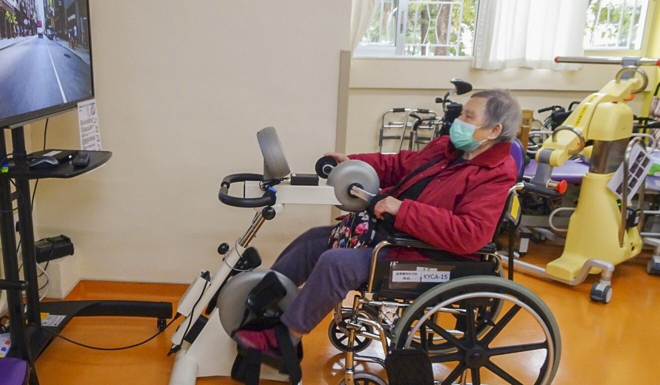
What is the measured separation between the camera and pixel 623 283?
308 centimetres

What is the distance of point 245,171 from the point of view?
8.23 feet

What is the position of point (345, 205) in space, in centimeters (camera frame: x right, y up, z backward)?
(5, -4, -180)

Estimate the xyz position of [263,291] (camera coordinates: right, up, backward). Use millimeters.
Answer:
(-227, -336, -1811)

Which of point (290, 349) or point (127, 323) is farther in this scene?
point (127, 323)

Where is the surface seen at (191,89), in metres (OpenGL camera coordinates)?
(-0.63, 0.47, -2.42)

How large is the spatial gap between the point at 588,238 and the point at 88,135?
258 centimetres

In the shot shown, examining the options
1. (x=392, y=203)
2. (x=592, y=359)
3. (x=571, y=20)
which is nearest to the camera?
(x=392, y=203)

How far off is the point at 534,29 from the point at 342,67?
7.05ft

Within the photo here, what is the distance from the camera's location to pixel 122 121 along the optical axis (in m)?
2.45

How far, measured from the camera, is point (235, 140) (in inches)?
97.5

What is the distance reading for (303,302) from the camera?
1737 millimetres

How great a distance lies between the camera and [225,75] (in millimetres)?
2404

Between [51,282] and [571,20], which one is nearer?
[51,282]

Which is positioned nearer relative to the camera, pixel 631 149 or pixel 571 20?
pixel 631 149

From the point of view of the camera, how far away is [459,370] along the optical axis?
1.75 meters

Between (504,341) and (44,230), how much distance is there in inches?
87.5

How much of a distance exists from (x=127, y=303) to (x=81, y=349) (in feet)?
0.84

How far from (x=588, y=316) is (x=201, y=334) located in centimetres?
189

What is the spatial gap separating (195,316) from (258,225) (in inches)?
17.4

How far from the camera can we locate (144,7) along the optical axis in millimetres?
2330

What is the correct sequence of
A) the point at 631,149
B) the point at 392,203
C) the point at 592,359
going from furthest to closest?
1. the point at 631,149
2. the point at 592,359
3. the point at 392,203

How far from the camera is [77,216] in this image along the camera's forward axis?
257cm
